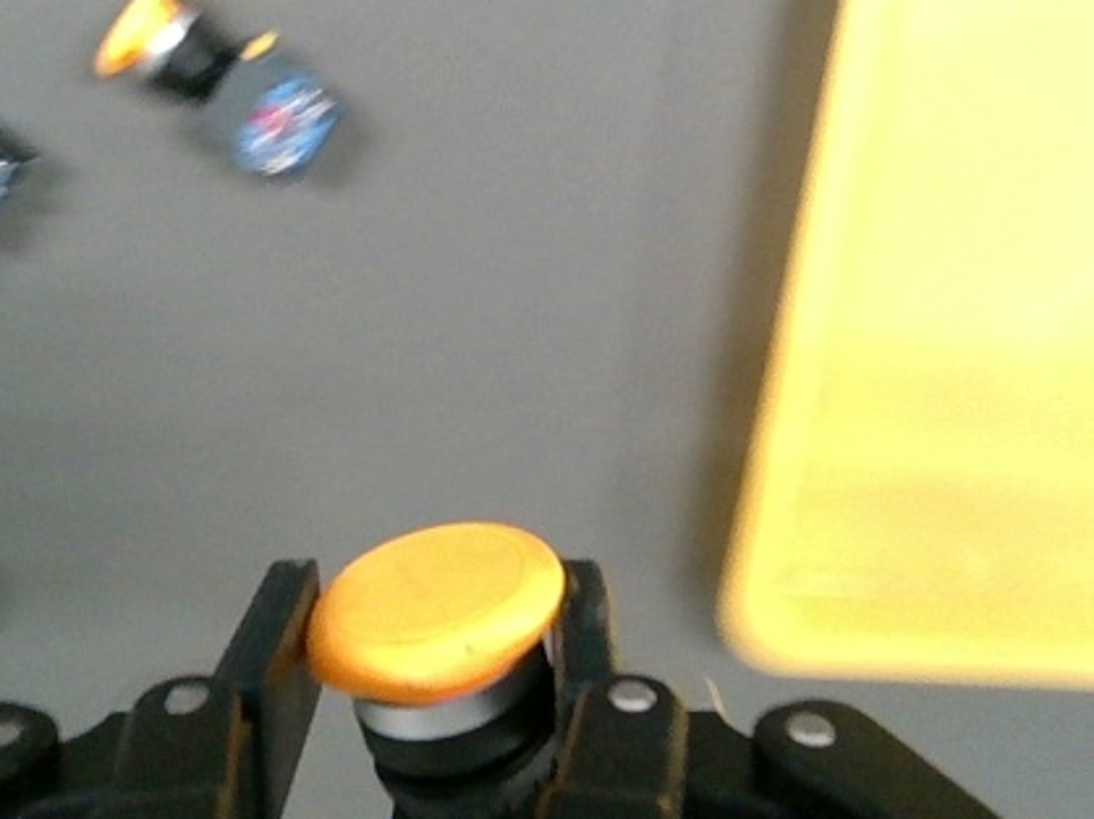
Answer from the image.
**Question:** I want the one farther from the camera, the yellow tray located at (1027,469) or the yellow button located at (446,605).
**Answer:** yellow tray

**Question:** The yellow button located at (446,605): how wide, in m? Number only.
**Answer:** 0.038

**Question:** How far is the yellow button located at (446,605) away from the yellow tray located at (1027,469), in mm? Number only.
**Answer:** 389

